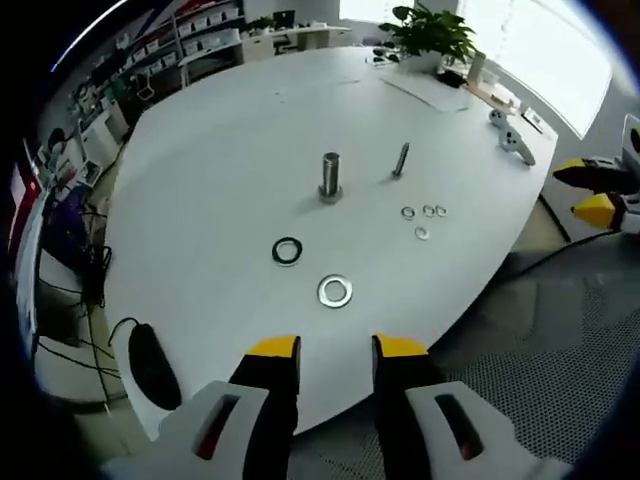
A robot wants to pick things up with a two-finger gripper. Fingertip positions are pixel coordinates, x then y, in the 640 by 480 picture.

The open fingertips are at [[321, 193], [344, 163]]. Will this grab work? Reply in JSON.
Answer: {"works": true}

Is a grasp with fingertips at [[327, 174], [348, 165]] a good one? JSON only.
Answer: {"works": false, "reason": "finger_hits_object"}

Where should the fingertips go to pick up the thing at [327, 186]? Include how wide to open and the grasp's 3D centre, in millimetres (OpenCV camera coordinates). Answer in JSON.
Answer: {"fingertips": [[319, 181], [342, 172]], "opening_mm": 32, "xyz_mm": [-2, -78, 240]}

